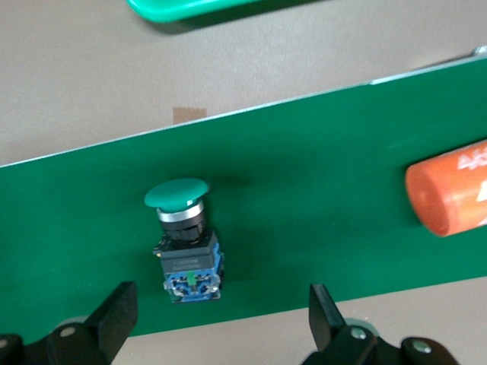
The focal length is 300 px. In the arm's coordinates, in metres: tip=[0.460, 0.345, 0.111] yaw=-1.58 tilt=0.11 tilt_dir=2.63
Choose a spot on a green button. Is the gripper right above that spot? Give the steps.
Green button: at (185, 243)
Spot straight below the gripper: (232, 255)
Offset right in the picture ≈ -0.026 m
Offset up in the picture ≈ 0.019 m
Picture right, in the arm's axes = (cos(yaw), sin(yaw)) = (cos(-1.58), sin(-1.58)) = (-0.009, -1.000)
Picture up, in the arm's axes = (-sin(yaw), cos(yaw)) = (1.000, -0.009)
Move = offset right · picture right + offset up · picture up = -0.026 · (-0.009, -1.000) + 0.019 · (1.000, -0.009) = (0.019, 0.026) m
Goal = tip + move = (0.460, 0.345) + (0.019, 0.026) = (0.479, 0.371) m
Distance to move = √(0.019² + 0.026²) = 0.032 m
Lined up (within 0.02 m)? 0.032 ≥ 0.02, so no
